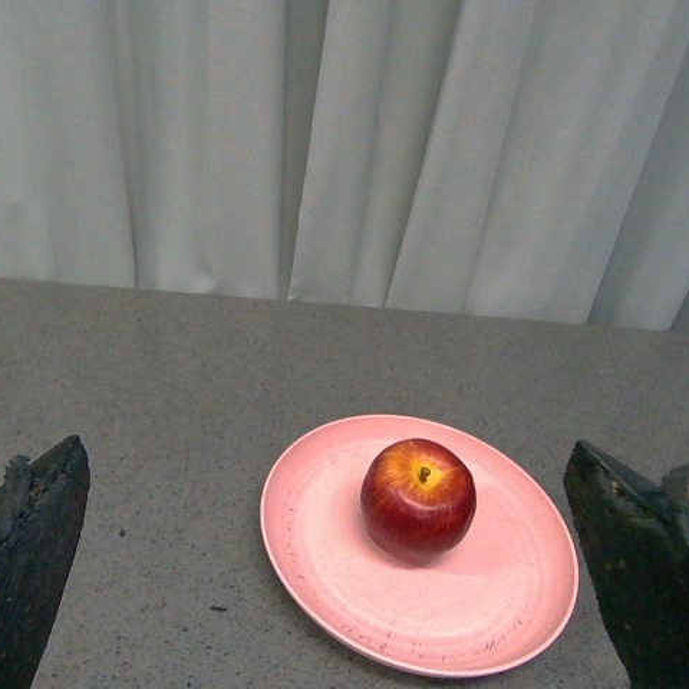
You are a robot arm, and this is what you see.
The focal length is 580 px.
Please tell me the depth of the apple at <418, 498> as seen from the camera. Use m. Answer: 0.378 metres
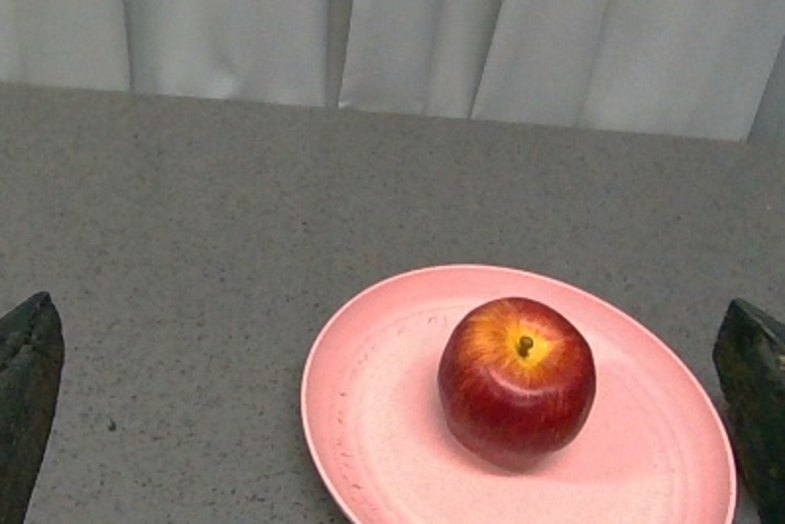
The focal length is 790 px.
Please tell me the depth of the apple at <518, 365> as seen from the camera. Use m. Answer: 0.382 metres
